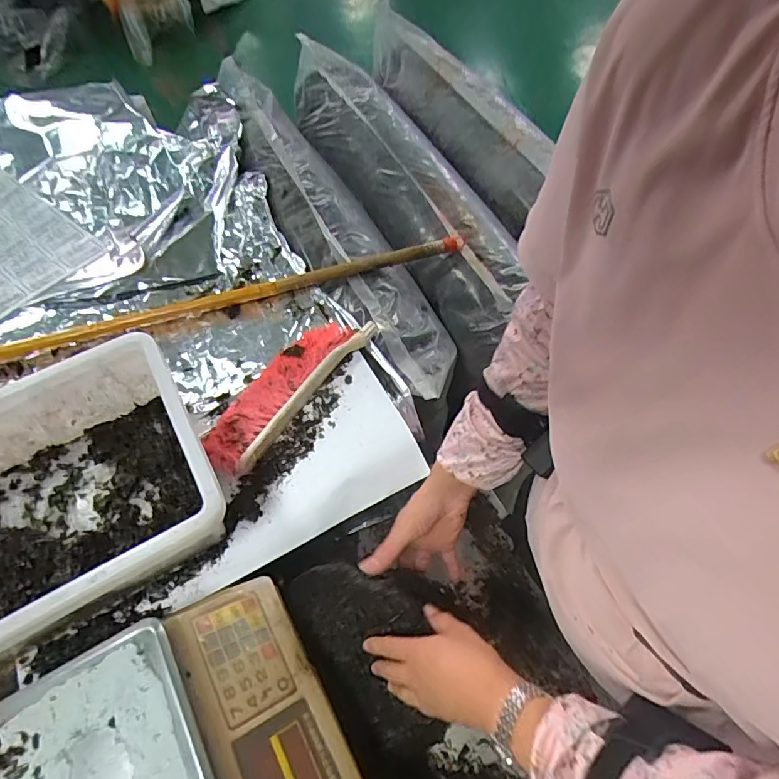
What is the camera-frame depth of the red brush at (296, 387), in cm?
68.8
